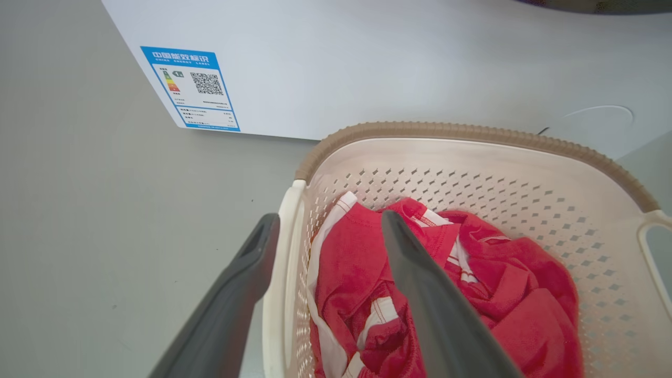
<question>How far is point (398, 102) from me, looking through this camera? No need to be exact. Tell me briefly.</question>
<answer>Approximately 261 mm.</answer>
<question>How far is point (368, 276) from me, looking through this camera? No need to be exact. Tell me briefly.</question>
<answer>Approximately 250 mm.</answer>
<question>How far is point (376, 338) from me, looking through this camera? No need to be exact. Tell me briefly.</question>
<answer>Approximately 240 mm.</answer>
<question>How far is point (77, 46) from me, looking through this camera? No need to be exact. Tell me briefly.</question>
<answer>Approximately 396 mm.</answer>
<question>How far is point (546, 256) from me, looking through this camera? No need to be exact. Tell me briefly.</question>
<answer>Approximately 275 mm.</answer>
<question>How far is point (164, 64) from me, looking through this camera? No need to be exact. Tell me briefly.</question>
<answer>Approximately 238 mm.</answer>
